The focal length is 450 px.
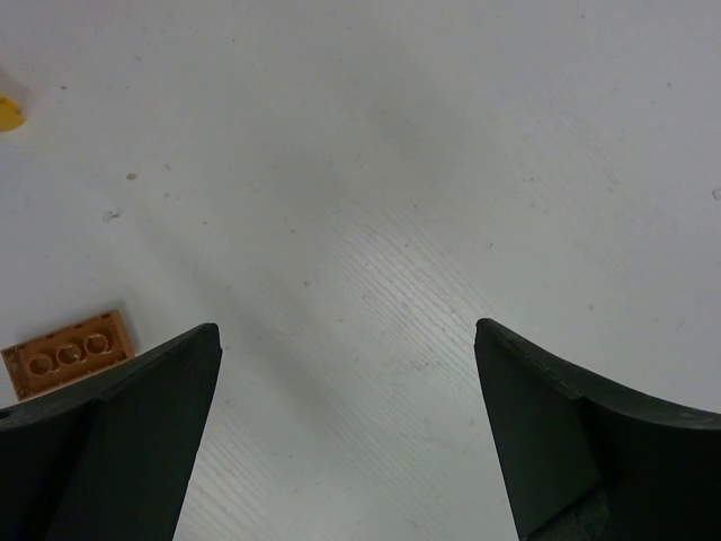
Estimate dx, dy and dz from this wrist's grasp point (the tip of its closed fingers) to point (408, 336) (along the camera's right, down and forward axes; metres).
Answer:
(0.035, 0.022, 0.147)

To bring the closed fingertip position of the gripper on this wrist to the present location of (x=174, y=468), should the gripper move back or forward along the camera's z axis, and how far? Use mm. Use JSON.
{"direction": "back", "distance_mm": 37}

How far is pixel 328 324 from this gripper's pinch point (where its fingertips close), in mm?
142

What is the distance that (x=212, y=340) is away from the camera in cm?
14.1

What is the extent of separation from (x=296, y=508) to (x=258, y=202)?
0.643ft

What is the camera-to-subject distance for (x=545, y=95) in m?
0.33

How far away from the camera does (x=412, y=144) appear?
0.31 metres

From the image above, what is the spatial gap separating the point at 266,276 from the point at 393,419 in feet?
0.41

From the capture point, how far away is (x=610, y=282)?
1.056 ft

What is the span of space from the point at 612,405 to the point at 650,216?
0.32 metres

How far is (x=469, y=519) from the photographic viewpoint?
293 mm

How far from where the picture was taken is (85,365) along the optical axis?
260mm

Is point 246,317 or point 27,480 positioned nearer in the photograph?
point 27,480

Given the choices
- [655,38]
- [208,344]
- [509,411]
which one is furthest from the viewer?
[655,38]

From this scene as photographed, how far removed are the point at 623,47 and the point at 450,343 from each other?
26.6cm

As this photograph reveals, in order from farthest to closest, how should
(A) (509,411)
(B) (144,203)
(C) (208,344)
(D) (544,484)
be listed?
1. (B) (144,203)
2. (C) (208,344)
3. (A) (509,411)
4. (D) (544,484)

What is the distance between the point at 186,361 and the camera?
0.12 metres

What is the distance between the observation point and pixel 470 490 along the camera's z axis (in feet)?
0.96

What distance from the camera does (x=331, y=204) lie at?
11.67 inches

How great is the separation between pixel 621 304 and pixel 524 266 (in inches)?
3.15

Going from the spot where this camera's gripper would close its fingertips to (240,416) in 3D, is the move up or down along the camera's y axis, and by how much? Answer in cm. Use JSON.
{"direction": "down", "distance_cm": 7.0}

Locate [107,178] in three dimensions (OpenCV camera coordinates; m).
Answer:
(-0.160, -0.060, 0.277)

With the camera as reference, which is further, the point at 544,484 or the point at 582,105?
the point at 582,105

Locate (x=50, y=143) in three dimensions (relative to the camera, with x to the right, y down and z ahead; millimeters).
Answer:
(-195, -81, 274)

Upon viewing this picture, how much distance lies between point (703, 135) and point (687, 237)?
8.3 centimetres

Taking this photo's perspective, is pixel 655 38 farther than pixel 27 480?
Yes

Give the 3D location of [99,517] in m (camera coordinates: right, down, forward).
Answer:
(-0.049, 0.045, 0.081)
